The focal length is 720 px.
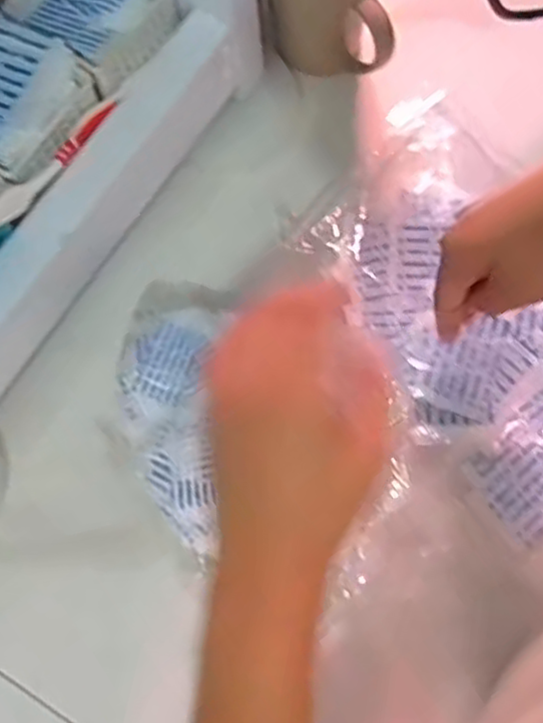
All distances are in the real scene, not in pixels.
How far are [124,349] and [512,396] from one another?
24.4 cm

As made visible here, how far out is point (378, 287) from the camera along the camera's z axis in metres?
0.464

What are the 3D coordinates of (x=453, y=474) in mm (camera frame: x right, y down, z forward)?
(111, 69, 431)

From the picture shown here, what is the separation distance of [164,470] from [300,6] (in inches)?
11.76

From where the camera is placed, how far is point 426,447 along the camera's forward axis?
43.5 cm

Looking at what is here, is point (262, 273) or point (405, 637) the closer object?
point (405, 637)

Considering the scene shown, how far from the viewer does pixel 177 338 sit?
1.489ft

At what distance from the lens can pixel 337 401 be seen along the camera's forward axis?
1.013ft

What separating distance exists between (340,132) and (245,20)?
0.098 m

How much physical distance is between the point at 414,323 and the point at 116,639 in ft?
0.861

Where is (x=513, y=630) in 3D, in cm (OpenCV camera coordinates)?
(13.7, 15.2, 39.5)

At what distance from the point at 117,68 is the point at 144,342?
0.531ft

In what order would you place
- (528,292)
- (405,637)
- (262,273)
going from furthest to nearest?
(262,273) → (405,637) → (528,292)

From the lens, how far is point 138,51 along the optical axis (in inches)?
17.40

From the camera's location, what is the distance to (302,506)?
0.988 ft

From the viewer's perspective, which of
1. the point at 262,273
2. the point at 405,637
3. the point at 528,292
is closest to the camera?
the point at 528,292

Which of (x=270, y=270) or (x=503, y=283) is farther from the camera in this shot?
(x=270, y=270)

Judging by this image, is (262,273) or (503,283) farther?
(262,273)

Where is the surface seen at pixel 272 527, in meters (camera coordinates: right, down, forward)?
(0.001, 0.068, 0.299)

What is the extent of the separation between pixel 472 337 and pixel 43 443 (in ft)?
0.903

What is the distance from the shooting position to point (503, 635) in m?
0.394

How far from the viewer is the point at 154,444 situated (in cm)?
43.8

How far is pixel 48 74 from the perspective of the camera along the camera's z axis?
0.415 meters
